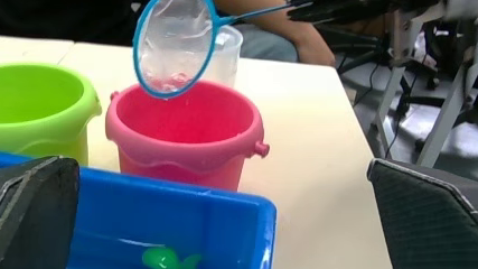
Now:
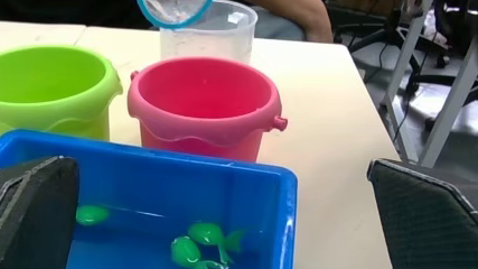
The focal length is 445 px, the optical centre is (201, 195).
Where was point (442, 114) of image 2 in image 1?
[432, 136]
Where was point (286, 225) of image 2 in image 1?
[262, 257]
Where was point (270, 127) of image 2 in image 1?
[251, 153]
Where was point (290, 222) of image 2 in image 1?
[267, 254]
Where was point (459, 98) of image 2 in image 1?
[448, 120]
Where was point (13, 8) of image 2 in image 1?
[2, 22]
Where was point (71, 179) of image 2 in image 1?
on the gripper
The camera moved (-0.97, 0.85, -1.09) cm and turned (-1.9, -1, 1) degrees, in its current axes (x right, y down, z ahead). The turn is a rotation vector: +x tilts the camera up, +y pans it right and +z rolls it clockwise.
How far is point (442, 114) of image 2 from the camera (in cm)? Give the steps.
In image 1: (432, 136)
Lens distortion: small
Corrected for the turn = (432, 136) rotated by (1.9, 1, -1) degrees = (442, 116)
Parallax in y = 116 - 114 = 2 px, too small to triangulate
Depth by eye ≈ 121.8 cm
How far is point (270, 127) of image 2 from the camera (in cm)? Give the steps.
In image 1: (251, 153)
Lens distortion: small
Corrected for the turn = (251, 153) rotated by (1.9, 1, -1) degrees = (258, 137)
Parallax in x = 258 - 270 = -12 px
Pixels from centre = 258 - 201 = 57 px
Depth = (focal length * move right - pixels from centre * move ahead) / parallax = (445 * (-0.97) - 57 * (-1.09)) / (-12) = (-431.65 - (-62.13)) / (-12) = -369.52 / (-12) = 30.8 cm
